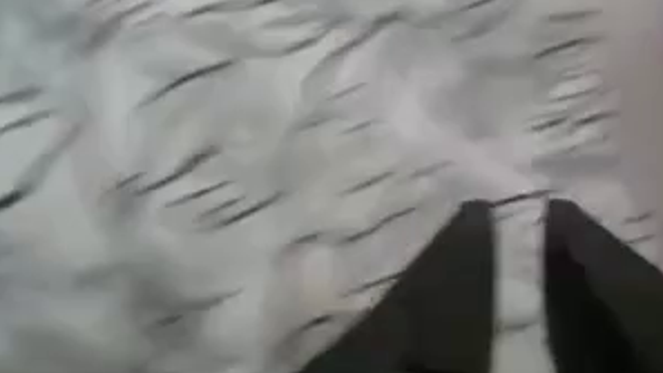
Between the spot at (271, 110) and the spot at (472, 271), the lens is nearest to the spot at (472, 271).
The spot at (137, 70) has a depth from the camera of 22.6 cm.
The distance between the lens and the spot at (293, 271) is 21.3 cm.
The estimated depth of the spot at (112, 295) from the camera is 20.8 cm.
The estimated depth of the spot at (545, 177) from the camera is 22.6 cm.
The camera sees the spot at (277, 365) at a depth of 20.5 cm.
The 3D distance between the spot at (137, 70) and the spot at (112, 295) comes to 6.6 cm.
